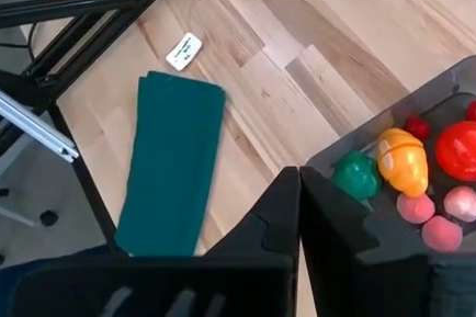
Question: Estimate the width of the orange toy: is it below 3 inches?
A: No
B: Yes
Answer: B

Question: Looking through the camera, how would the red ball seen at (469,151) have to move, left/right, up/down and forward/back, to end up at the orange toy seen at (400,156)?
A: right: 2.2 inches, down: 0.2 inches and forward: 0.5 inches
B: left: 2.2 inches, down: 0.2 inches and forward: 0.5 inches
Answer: B

